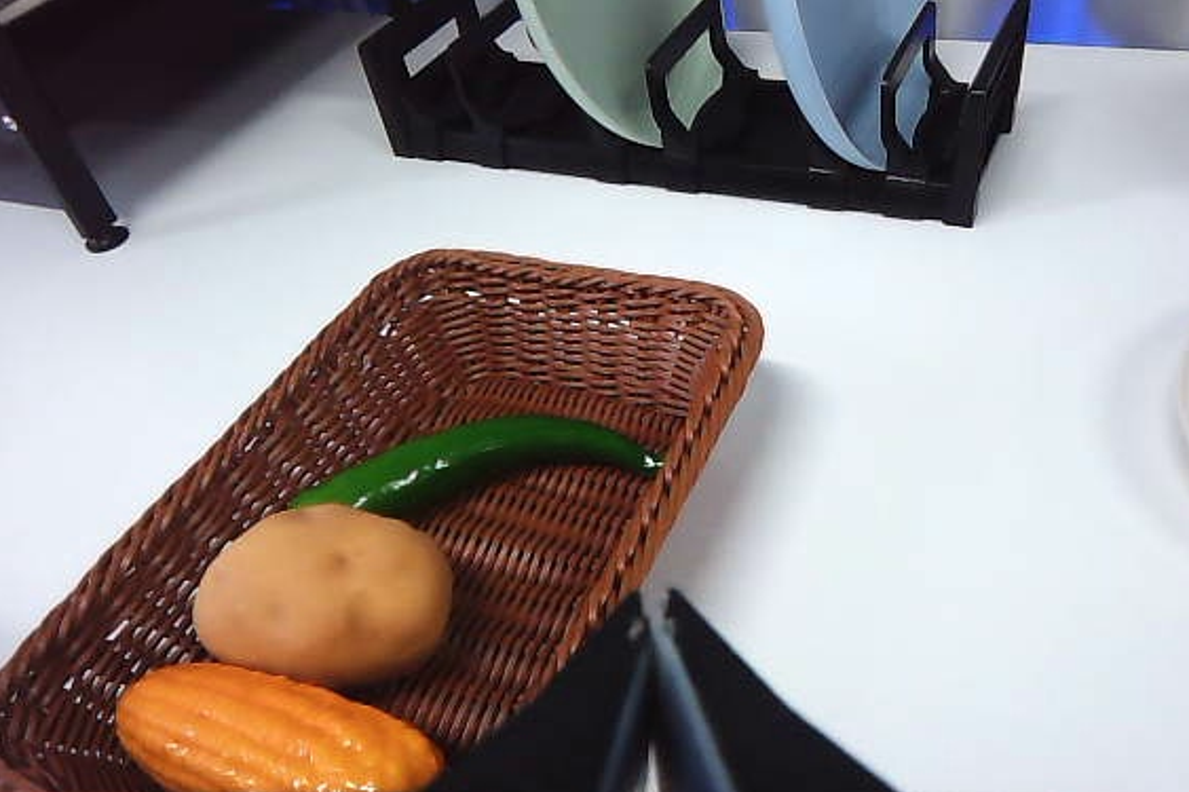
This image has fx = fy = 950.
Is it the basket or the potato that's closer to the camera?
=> The potato
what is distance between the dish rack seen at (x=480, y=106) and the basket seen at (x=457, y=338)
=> 257 mm
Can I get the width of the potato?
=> 86 mm
